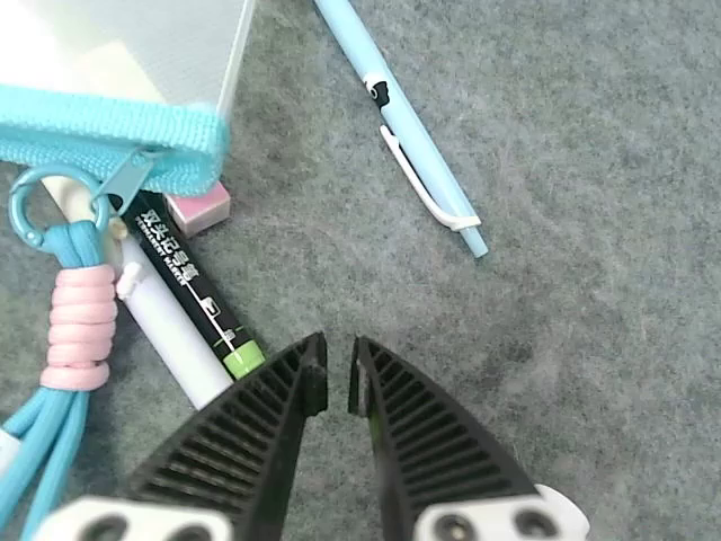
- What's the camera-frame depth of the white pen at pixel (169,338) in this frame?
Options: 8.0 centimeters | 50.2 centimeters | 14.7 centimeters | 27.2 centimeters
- 14.7 centimeters
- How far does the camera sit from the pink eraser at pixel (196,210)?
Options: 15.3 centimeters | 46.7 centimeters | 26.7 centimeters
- 15.3 centimeters
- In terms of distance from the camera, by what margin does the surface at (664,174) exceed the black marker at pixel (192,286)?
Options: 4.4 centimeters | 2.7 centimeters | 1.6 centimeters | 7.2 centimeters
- 7.2 centimeters
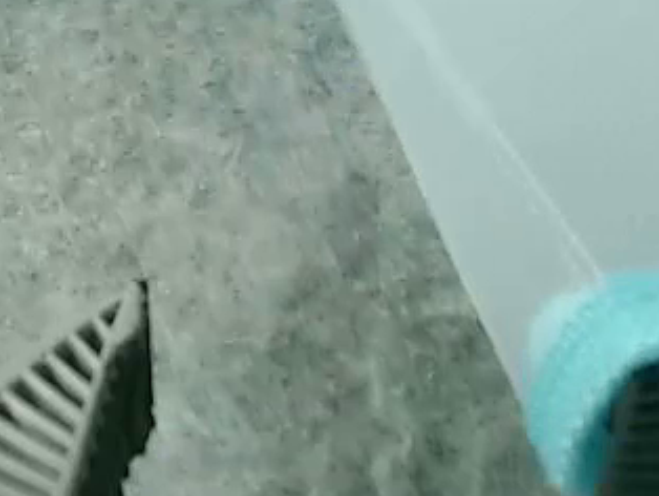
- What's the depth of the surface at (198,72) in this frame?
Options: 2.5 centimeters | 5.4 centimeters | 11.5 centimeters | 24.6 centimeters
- 24.6 centimeters
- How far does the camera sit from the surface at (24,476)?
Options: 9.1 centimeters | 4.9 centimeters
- 9.1 centimeters
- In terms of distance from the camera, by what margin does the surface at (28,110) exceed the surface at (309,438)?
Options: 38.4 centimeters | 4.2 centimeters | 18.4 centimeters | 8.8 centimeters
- 4.2 centimeters
